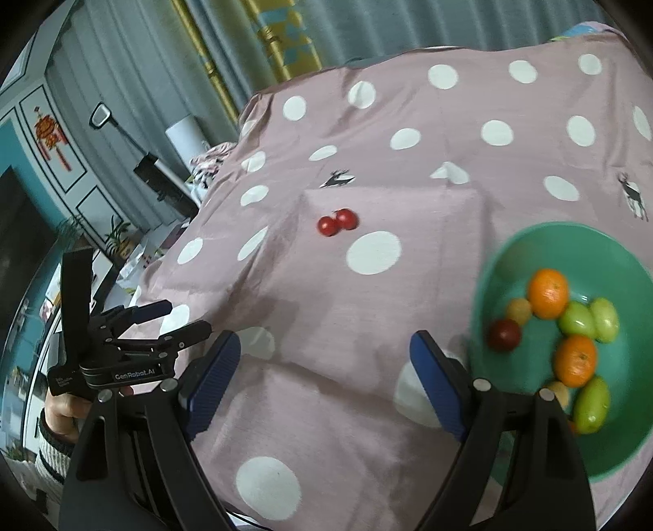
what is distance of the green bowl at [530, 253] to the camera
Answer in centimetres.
16.3 centimetres.
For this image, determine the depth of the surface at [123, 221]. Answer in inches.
70.9 inches.
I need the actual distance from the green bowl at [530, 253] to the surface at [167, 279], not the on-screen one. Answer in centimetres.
56.8 centimetres.
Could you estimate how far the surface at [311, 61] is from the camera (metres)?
0.771 metres.
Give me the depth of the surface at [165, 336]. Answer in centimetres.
16.7 centimetres.
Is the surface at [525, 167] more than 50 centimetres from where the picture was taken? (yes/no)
No.
